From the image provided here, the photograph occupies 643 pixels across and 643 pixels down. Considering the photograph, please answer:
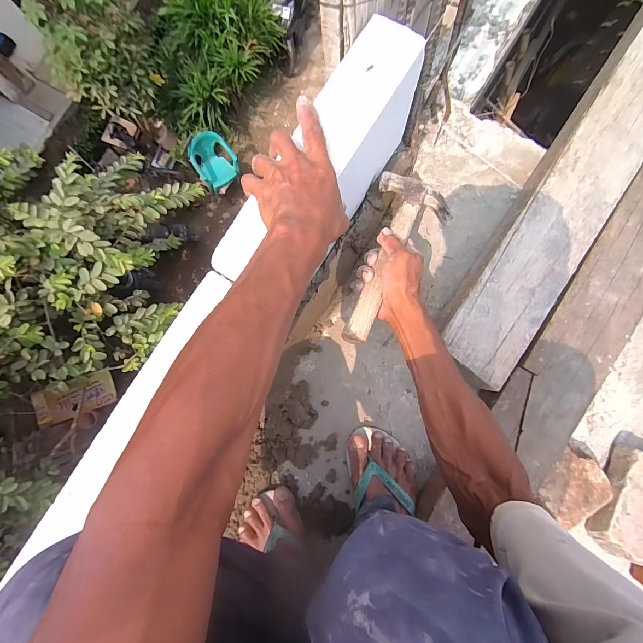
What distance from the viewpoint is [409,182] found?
1.706 feet

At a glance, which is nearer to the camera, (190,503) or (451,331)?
(190,503)

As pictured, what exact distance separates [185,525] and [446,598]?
0.134 meters

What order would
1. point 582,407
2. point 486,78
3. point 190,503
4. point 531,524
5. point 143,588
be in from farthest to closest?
point 486,78 → point 582,407 → point 531,524 → point 190,503 → point 143,588

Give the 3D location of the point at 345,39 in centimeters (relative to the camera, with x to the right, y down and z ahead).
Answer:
(3.0, -35.0, 39.4)

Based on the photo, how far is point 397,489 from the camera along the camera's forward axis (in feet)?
1.676

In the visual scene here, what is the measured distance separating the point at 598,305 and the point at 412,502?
43.1 centimetres

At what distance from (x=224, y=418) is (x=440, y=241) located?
543 millimetres

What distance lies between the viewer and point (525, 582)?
0.240 m

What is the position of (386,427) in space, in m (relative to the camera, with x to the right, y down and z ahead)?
(0.117, 0.192, 0.572)

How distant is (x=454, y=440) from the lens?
0.370m

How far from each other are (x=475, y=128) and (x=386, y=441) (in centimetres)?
61.9

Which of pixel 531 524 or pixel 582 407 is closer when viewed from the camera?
pixel 531 524

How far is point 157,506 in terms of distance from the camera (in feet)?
0.529

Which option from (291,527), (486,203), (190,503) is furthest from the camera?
(486,203)

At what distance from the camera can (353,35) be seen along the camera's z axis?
38.7 cm

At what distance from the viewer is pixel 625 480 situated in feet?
1.635

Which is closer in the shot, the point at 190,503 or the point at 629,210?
the point at 190,503

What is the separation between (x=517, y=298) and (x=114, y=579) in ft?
1.816

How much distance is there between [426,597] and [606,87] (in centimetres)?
77.7

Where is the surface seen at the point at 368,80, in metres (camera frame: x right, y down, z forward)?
(0.056, -0.287, 0.378)

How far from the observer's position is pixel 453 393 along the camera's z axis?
38.0 cm

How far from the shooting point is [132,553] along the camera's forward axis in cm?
14.9
